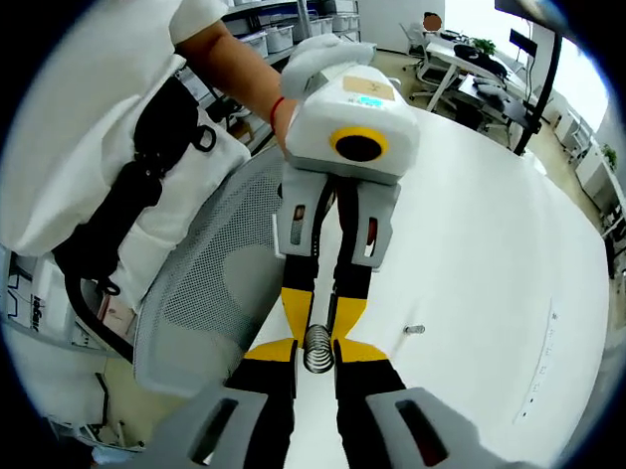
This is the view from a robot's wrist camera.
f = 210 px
The surface at [272, 188] and the spring @ [316, 347]: which of them is farther from the lens?
Options: the surface at [272, 188] | the spring @ [316, 347]
Answer: the surface at [272, 188]
Where along the depth axis is the surface at [243, 148], counting from the camera?
Options: 75 mm | 304 mm | 37 mm | 151 mm
Answer: 304 mm
Relative to the surface at [294, 188], how far back does the surface at [263, 271] sit?
Options: 331 mm | 209 mm
Answer: 209 mm
How far does the surface at [402, 306] lie from the point of view of this shot?
Options: 180 mm | 292 mm
Answer: 292 mm
Depth of the surface at [228, 217] from the viewer?
Options: 880 mm | 295 mm | 510 mm | 171 mm
Answer: 295 mm
